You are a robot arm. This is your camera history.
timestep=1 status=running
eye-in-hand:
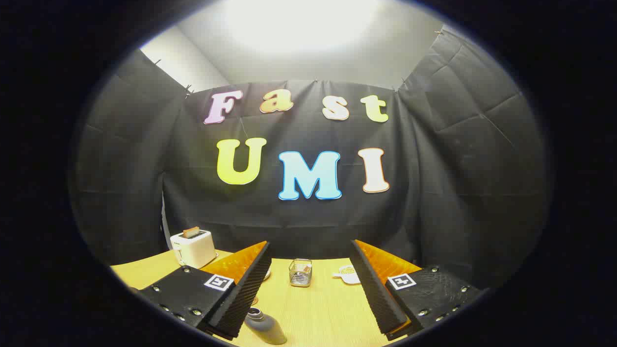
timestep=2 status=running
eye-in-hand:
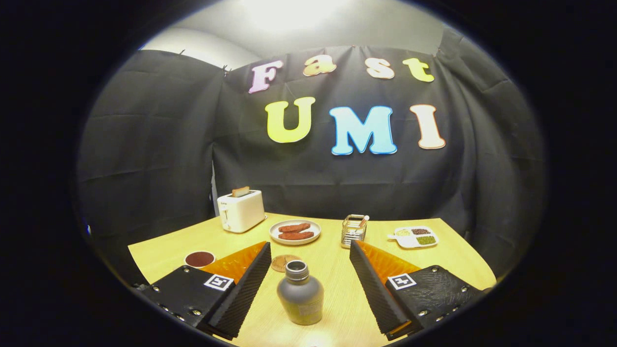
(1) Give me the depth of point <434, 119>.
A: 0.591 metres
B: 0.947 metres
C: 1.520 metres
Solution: A
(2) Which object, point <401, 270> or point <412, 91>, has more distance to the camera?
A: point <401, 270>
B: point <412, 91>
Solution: B
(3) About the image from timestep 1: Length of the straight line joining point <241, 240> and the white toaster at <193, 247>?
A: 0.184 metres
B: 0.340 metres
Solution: B
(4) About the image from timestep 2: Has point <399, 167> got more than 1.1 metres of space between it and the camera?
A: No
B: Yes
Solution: A
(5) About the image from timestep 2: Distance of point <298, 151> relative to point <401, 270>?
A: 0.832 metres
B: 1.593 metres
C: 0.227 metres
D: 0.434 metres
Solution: A
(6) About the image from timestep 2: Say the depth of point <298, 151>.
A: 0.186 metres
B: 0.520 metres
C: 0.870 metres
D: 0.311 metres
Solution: C
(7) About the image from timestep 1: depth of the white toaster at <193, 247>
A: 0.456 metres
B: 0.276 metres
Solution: A
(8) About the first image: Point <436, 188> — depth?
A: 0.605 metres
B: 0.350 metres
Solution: A
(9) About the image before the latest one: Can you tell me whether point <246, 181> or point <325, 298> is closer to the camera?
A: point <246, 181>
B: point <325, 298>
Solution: B
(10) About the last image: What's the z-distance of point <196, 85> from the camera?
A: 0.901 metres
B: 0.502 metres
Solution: A
